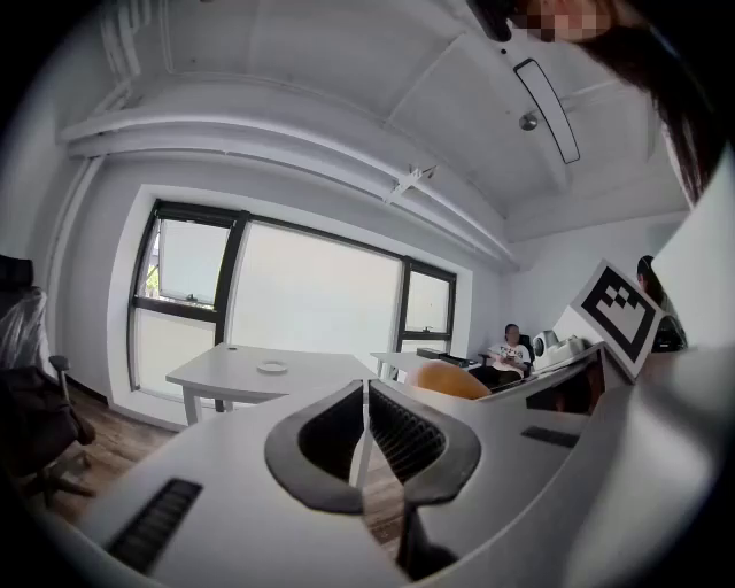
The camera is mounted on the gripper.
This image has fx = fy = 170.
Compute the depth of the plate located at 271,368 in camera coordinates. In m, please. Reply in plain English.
It's about 0.71 m away.
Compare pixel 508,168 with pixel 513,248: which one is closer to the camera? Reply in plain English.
It looks like pixel 508,168 is nearer.
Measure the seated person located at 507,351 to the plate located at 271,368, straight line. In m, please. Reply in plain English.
Around 2.40 m.
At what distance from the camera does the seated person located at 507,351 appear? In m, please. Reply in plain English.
Its depth is about 1.72 m.
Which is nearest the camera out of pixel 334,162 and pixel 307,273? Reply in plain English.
Pixel 334,162.
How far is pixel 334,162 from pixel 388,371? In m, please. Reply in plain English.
The distance is about 1.89 m.
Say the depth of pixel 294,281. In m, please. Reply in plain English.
Roughly 1.46 m.
